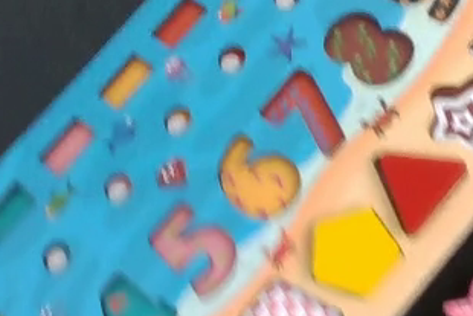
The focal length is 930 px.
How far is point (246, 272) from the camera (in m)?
0.373
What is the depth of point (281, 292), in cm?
36.8
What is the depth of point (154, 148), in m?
0.400
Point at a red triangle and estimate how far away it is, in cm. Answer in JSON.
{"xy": [415, 180], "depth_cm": 37.2}
